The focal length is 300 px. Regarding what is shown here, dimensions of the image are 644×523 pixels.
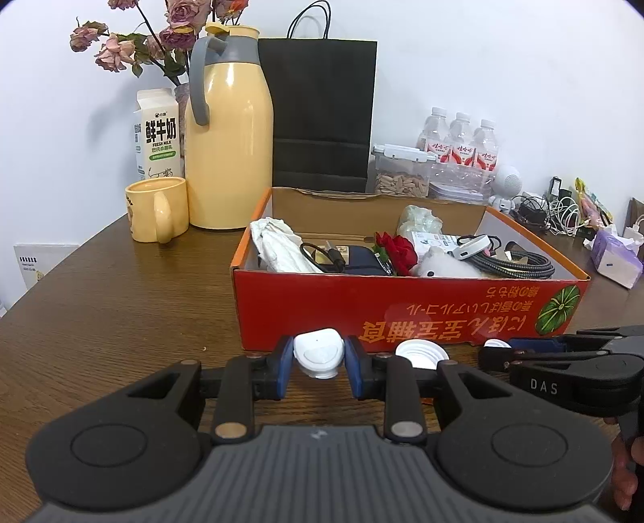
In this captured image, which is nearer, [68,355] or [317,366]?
[317,366]

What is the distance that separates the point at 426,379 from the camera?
0.307ft

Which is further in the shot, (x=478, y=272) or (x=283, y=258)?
(x=478, y=272)

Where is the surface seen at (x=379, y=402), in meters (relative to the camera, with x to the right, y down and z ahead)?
(0.039, 0.089, 0.184)

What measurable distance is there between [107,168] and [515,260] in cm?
87.6

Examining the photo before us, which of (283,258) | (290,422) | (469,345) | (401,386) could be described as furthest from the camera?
(469,345)

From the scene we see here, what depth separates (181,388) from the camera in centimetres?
7.4

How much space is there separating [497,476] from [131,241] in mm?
473

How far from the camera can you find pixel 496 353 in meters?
0.195

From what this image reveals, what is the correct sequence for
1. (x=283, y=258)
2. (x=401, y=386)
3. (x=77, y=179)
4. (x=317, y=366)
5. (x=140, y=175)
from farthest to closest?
(x=77, y=179), (x=140, y=175), (x=283, y=258), (x=317, y=366), (x=401, y=386)

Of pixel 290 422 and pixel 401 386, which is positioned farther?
pixel 290 422

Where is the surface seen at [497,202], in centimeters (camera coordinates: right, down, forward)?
(43.6, -16.2, 63.5)

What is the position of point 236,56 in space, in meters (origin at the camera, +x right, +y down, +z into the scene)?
(-0.119, -0.302, 0.336)

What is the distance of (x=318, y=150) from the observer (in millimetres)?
521

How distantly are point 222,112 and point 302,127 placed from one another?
7.38 inches

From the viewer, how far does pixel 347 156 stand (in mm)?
522

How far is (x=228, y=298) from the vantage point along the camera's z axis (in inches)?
10.99

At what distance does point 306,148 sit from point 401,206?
227 millimetres

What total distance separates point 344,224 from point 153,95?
0.417 metres

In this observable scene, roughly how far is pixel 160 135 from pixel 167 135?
1.3cm

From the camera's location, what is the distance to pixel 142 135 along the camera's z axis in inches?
16.38

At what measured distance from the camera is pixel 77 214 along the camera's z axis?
66.5 centimetres

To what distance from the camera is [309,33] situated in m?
0.498
